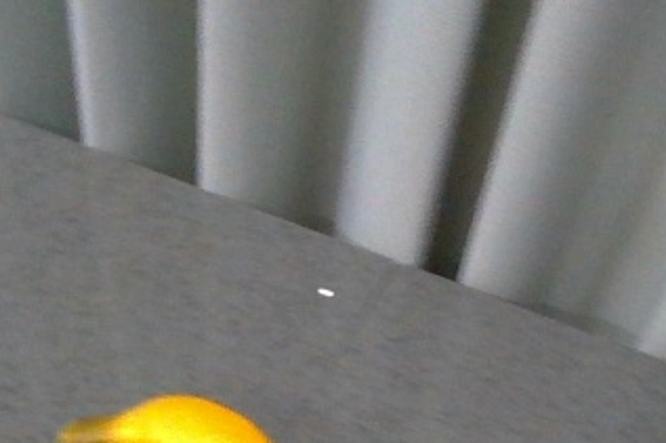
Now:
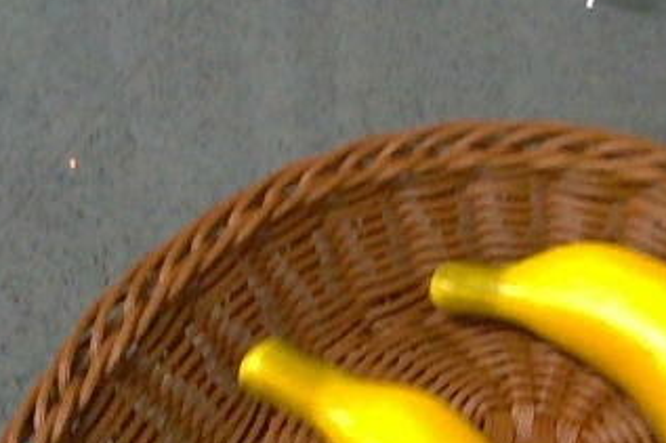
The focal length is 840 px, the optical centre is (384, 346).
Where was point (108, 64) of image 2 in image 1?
[269, 408]
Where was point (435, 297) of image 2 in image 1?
out of view
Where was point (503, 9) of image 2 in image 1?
[623, 376]
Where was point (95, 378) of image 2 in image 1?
out of view
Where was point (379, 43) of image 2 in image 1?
[518, 406]
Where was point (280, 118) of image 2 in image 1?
out of view
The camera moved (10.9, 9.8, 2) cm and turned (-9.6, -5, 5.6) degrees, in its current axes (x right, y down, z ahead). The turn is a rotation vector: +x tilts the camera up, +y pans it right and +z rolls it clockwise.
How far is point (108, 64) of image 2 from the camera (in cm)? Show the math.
Same point in image 1: (269, 408)
Lens distortion: small
Corrected for the turn = (269, 408) rotated by (9.6, 5, -5.6) degrees = (343, 274)
Shift in x = 343 - 108 = 235 px
Pixels from centre = 343 - 384 = -41 px
Depth = (focal length * move right - pixels from centre * move ahead) / shift = (840 * 10.9 - (-41) * 2) / 235 = (9156 - (-82)) / 235 = 9238 / 235 = 39.3 cm
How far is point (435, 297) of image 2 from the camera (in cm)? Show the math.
Same point in image 1: out of view, so can't triangulate
Estimated depth: about 27.4 cm
